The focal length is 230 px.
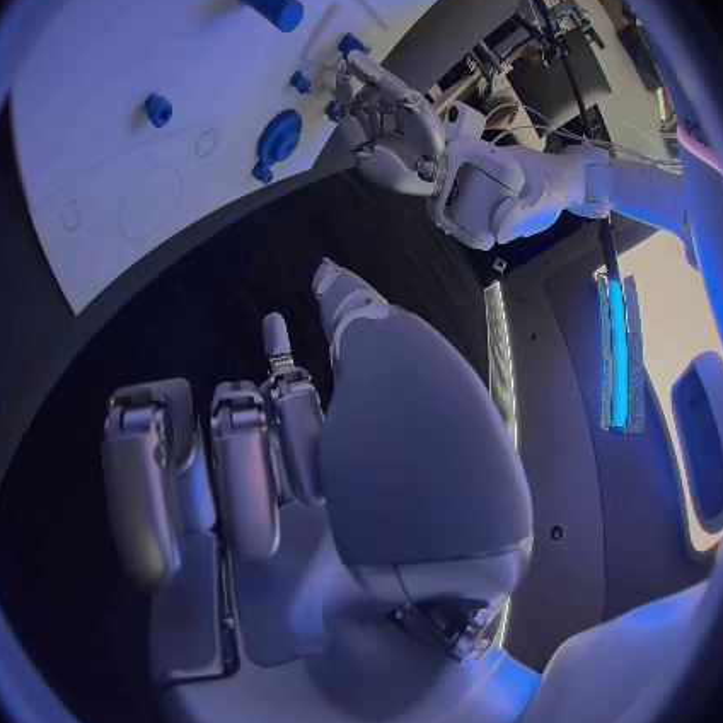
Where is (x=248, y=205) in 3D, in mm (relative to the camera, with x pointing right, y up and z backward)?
(-180, 203, -309)

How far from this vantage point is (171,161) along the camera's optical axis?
112 millimetres

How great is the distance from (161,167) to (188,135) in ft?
0.095

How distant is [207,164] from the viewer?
151 mm

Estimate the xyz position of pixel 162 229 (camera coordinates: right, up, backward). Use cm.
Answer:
(-19.0, 10.3, -15.5)

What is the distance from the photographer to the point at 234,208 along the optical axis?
11.10 inches

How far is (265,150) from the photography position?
0.197 meters

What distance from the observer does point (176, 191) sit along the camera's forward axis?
5.50 inches

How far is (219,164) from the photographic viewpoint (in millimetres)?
165

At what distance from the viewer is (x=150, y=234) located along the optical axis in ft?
0.468

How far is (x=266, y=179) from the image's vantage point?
23.3 centimetres

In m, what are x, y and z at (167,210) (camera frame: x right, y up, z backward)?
(-0.175, 0.112, -0.145)

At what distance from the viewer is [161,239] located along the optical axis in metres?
0.161
